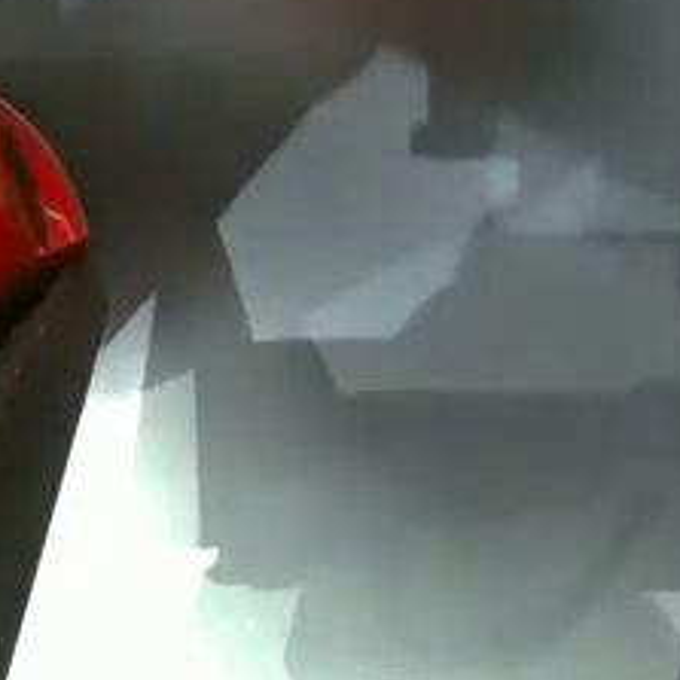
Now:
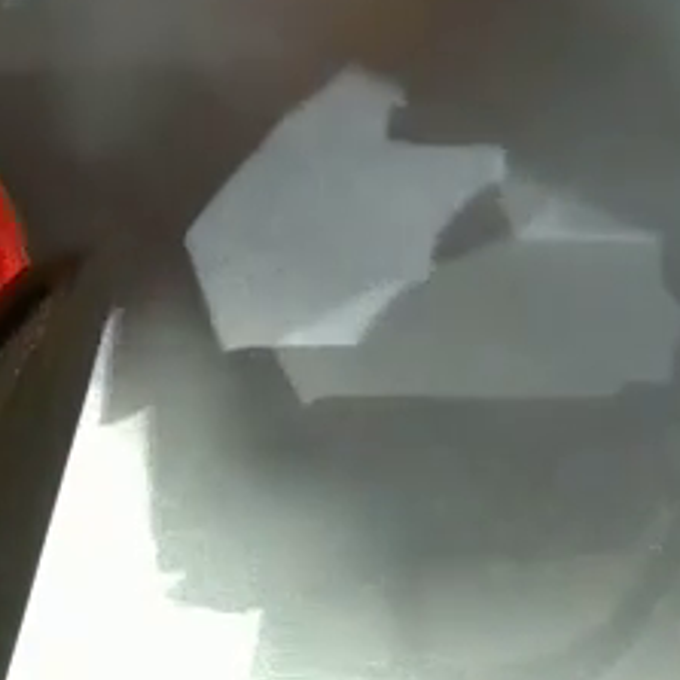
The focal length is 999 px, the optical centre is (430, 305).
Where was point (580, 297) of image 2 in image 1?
[585, 286]
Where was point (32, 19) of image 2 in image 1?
[87, 13]
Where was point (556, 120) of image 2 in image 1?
[568, 121]
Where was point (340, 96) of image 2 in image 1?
[367, 84]
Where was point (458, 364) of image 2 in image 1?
[470, 344]
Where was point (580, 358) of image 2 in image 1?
[583, 342]
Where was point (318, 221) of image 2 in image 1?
[344, 207]
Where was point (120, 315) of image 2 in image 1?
[155, 297]
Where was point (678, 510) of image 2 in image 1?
[669, 487]
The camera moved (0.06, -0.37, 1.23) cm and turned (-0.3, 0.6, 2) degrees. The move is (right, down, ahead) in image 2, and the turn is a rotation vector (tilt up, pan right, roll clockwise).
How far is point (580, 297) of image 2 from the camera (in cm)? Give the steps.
In image 1: (585, 286)
Lens distortion: small
Without the rotation = (585, 286) rotated by (0.3, -0.6, -2) degrees = (573, 276)
Parallax in y = 276 - 297 = -21 px
Pixels from centre = 276 - 305 = -29 px
Depth = (focal length * move down - pixels from centre * move ahead) / parallax = (999 * (-0.37) - (-29) * 1.23) / (-21) = (-369.63 - (-35.67)) / (-21) = -333.96 / (-21) = 15.9 cm
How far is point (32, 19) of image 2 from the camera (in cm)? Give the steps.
In image 1: (87, 13)
Lens distortion: small
Without the rotation = (87, 13) rotated by (0.3, -0.6, -2) degrees = (65, 19)
Parallax in x = 65 - 32 = 33 px
Pixels from centre = 65 - 430 = -365 px
Depth = (focal length * move right - pixels from centre * move ahead) / parallax = (999 * 0.06 - (-365) * 1.23) / 33 = (59.94 - (-448.95)) / 33 = 508.89 / 33 = 15.4 cm
